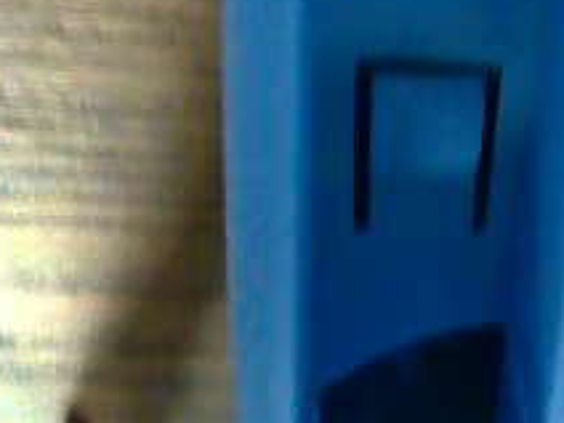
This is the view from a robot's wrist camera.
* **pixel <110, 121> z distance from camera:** 3.3 in.
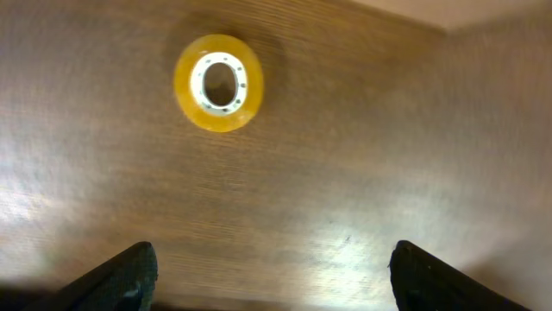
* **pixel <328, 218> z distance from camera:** 8.7 in.
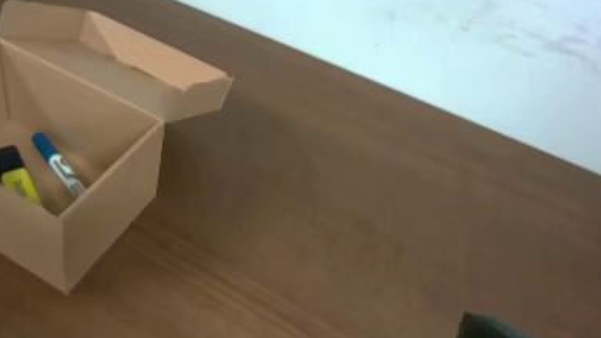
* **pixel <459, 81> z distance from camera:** 27.8 in.
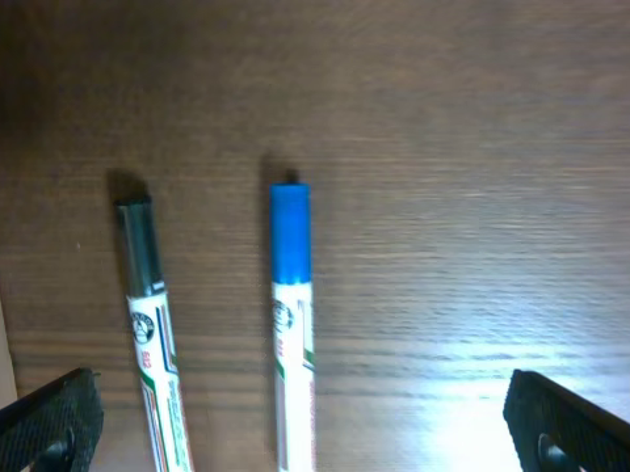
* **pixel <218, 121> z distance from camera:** 6.6 in.
